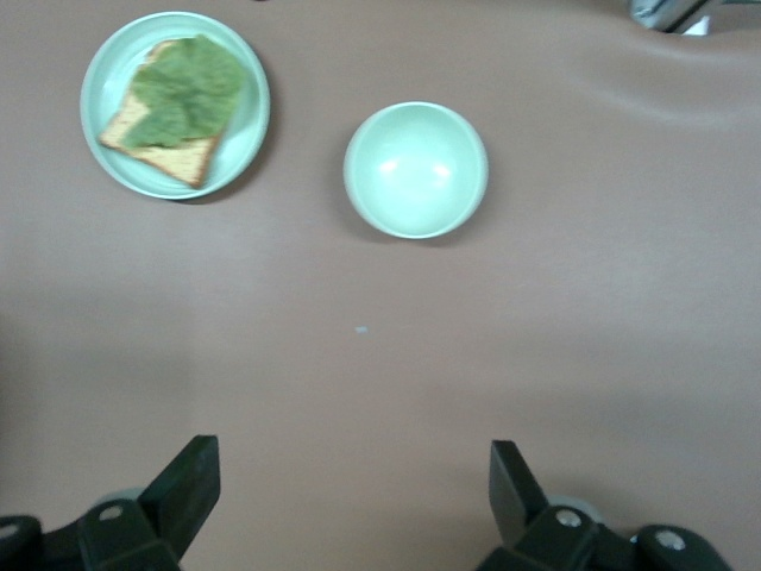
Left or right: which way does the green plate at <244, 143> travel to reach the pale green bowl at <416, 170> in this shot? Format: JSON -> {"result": "right"}
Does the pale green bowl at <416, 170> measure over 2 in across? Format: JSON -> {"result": true}
